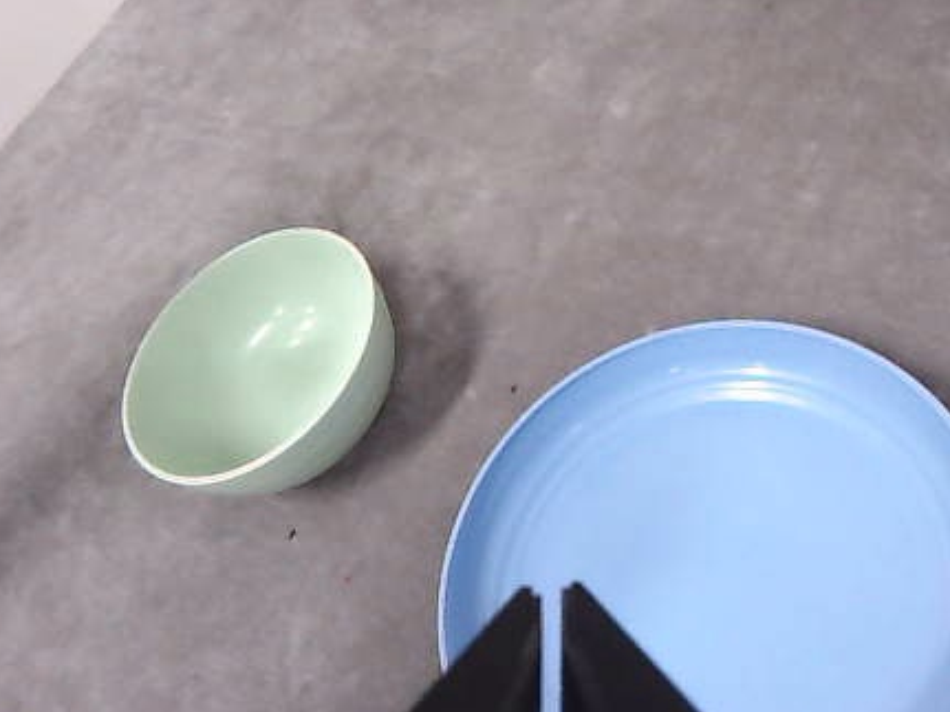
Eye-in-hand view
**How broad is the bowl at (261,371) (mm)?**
Roughly 128 mm.

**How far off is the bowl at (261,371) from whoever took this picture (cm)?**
Somewhere near 50.9 cm.

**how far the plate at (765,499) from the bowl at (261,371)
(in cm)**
My estimate is 27.2 cm.

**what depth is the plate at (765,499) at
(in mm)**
Its depth is about 368 mm.

